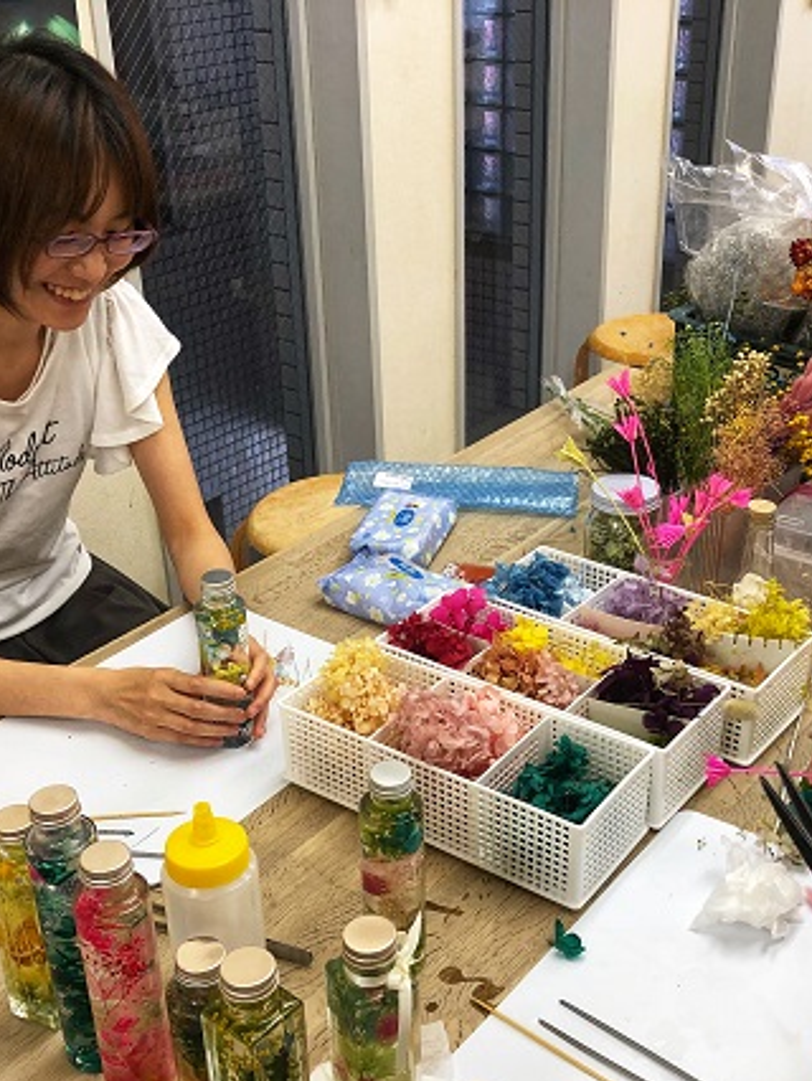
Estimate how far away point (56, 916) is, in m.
0.826
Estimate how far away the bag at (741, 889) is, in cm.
99.0
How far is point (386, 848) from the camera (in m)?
0.927
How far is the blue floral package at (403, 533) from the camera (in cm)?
158.1
